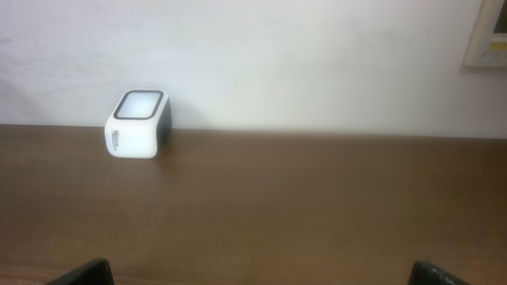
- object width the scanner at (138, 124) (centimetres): 11.6
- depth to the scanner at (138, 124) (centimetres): 49.9
